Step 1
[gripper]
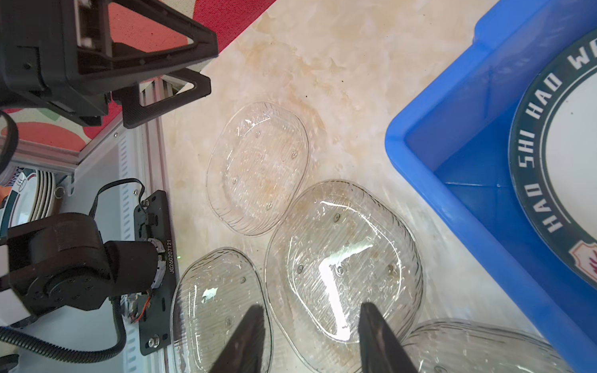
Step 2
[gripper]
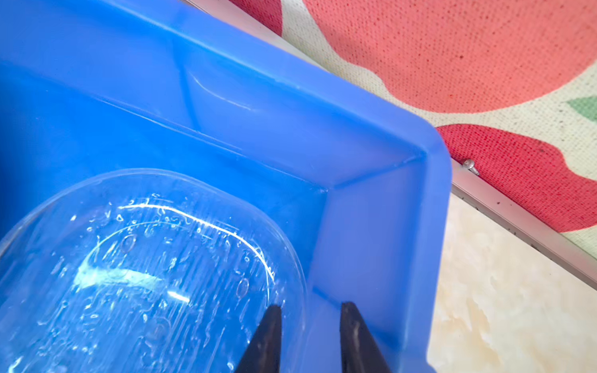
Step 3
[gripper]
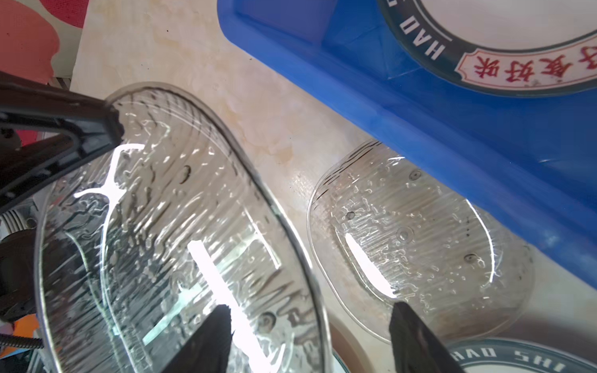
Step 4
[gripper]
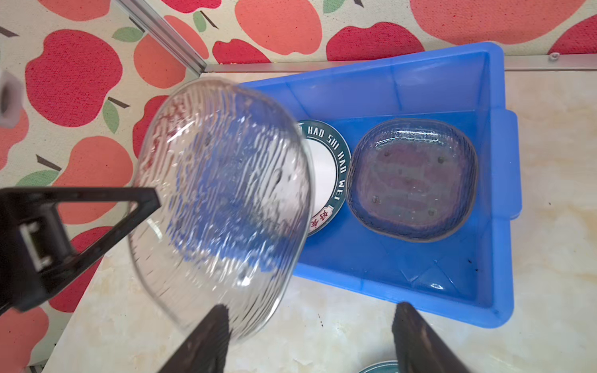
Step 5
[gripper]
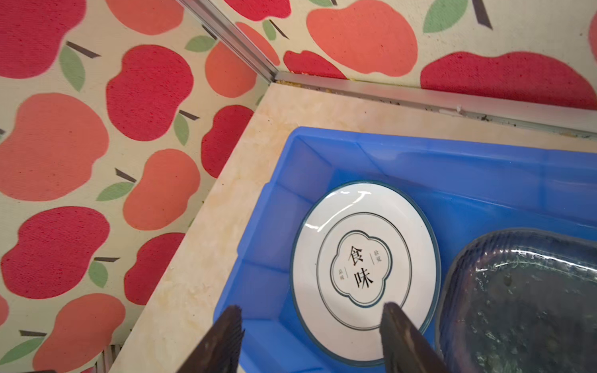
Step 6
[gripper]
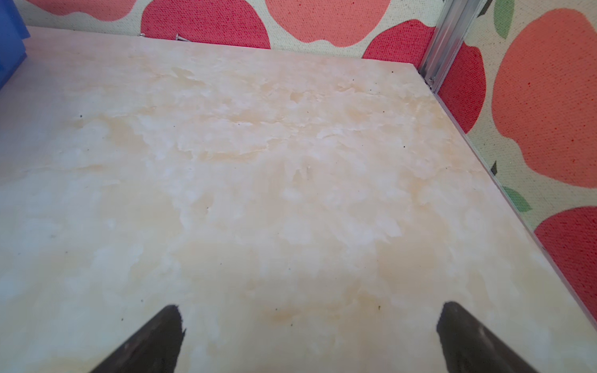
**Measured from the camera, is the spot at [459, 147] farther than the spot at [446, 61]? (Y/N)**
N.

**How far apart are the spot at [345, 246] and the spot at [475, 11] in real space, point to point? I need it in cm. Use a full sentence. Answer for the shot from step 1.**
In the real scene, the spot at [345, 246] and the spot at [475, 11] are separated by 24.0 cm, point to point.

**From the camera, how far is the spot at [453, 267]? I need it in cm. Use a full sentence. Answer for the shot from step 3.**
The spot at [453, 267] is at a depth of 19.8 cm.

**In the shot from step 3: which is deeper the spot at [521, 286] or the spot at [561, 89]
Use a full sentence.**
Between the spot at [521, 286] and the spot at [561, 89], the one lying at greater depth is the spot at [521, 286].

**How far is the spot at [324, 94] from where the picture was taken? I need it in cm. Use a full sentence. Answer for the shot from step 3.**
The spot at [324, 94] sits 12.0 cm from the camera.

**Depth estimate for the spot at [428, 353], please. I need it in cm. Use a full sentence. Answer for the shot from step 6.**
Along the camera's viewing axis, the spot at [428, 353] is 16.3 cm out.

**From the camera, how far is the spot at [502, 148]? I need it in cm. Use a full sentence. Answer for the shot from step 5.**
The camera's distance to the spot at [502, 148] comes out to 18.2 cm.

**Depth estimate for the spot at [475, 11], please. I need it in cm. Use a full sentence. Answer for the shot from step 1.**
Looking through the camera, the spot at [475, 11] is about 23.0 cm away.

